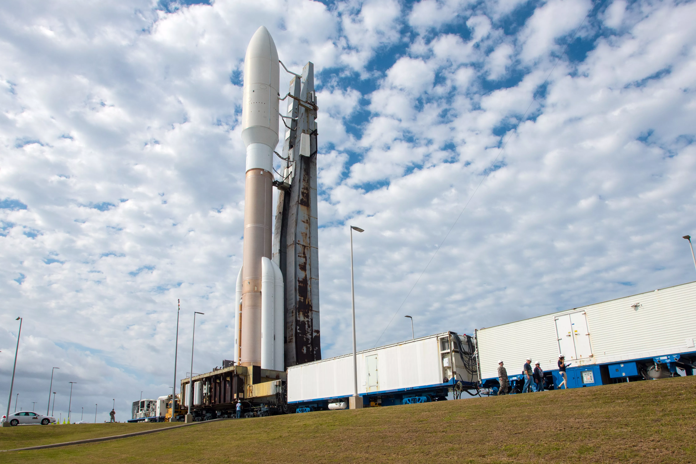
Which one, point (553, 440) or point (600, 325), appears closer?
point (553, 440)

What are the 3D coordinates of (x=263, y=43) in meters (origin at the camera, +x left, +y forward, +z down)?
(7.86, 45.22, -17.61)

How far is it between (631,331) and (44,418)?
46.6 m

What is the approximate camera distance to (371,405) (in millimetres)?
28474

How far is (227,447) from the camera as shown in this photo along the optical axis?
17.0 meters

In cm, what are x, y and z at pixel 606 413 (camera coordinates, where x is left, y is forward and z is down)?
(-666, 1160, 469)

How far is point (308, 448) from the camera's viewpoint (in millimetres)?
14235

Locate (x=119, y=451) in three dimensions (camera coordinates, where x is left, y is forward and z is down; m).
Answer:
(9.56, 19.92, 9.25)

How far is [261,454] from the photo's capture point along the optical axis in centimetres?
1451

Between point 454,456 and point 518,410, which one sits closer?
point 454,456

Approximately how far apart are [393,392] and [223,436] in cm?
970

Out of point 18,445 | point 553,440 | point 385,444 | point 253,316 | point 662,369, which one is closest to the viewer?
point 553,440

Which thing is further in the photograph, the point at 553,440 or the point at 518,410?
the point at 518,410

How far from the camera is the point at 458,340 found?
77.5ft

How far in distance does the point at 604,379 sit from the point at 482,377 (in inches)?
230

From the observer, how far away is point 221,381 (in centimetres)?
3995

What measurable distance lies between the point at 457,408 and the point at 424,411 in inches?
52.2

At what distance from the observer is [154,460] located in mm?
16149

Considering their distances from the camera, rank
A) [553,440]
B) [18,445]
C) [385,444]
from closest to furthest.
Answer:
[553,440] < [385,444] < [18,445]

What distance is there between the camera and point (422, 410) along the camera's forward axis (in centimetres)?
1762

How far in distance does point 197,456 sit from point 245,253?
26129 mm

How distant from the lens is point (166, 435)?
2459 cm

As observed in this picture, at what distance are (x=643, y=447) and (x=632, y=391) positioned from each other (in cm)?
531
